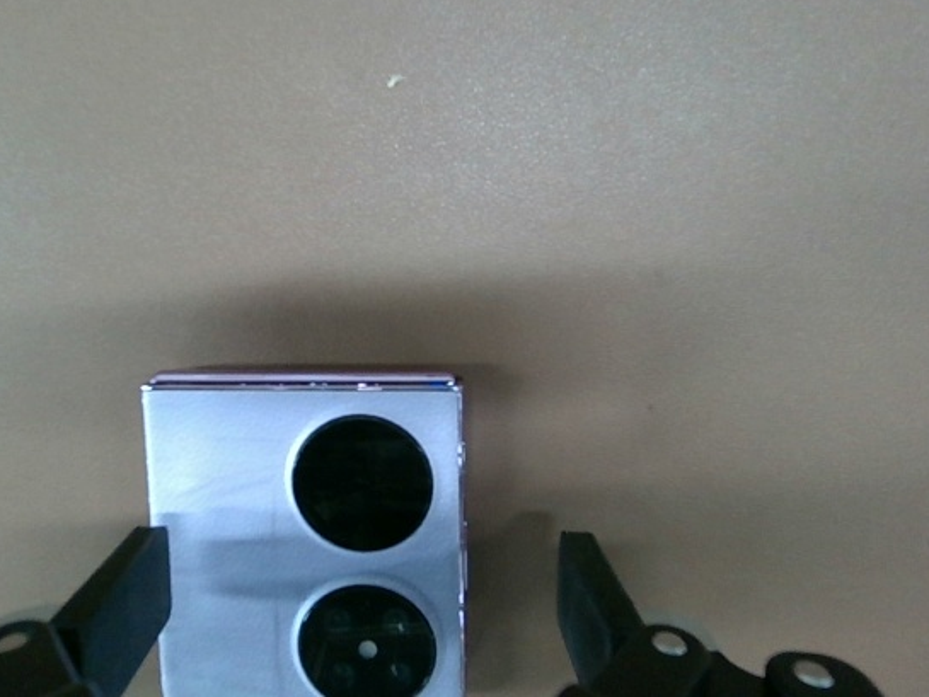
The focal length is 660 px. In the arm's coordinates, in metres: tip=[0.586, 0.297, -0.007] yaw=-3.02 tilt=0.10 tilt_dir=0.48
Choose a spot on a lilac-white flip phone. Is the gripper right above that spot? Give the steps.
Lilac-white flip phone: pixel (302, 535)
Where the gripper would land: (366, 545)
Gap right in the image ~ -0.013 m
Gap up in the image ~ 0.009 m
Image right, in the arm's axes = (cos(yaw), sin(yaw)) = (cos(-3.02), sin(-3.02)) = (-0.993, -0.121)
Image up, in the arm's axes = (-sin(yaw), cos(yaw)) = (0.121, -0.993)
Move = gap right * image right + gap up * image up = -0.013 * (-0.993, -0.121) + 0.009 * (0.121, -0.993) = (0.014, -0.007) m
Target = tip + move = (0.586, 0.297) + (0.014, -0.007) = (0.600, 0.290) m
Length of the move = sqrt(0.014**2 + (-0.007)**2) = 0.016 m
Lined up (within 0.02 m)? 0.016 < 0.02, so yes
